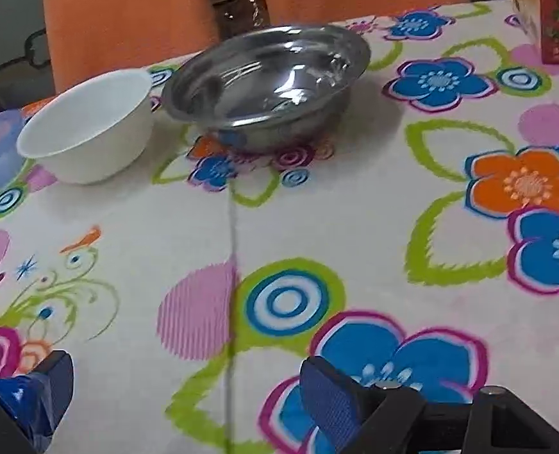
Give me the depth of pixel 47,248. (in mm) around 293 mm
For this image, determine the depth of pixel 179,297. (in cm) around 23.8 cm
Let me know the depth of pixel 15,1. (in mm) around 1259 mm
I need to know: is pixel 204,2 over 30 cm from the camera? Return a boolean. true
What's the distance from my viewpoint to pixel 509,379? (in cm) around 16.9 cm
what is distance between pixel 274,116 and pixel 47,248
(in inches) around 6.8 in
